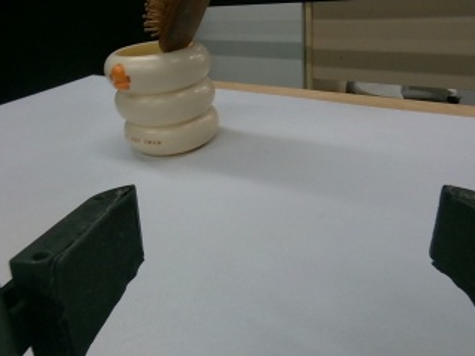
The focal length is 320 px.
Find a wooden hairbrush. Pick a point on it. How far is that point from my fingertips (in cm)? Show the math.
Where the fingertips would meet: pixel (281, 196), depth: about 11.2 cm
Wooden hairbrush: pixel (172, 17), depth: about 26.5 cm
Forward = object depth - fingertip depth = 26.5 - 11.2 = 15.3 cm
Right of the fingertips: about -7.7 cm
Down from the fingertips: about -13.9 cm
Total distance = sqrt(forward^2 + right^2 + down^2) = sqrt(15.3^2 + (-7.7)^2 + (-13.9)^2) = 22.1 cm
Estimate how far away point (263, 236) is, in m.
0.22
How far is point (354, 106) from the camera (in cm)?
40.4
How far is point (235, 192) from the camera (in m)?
0.27
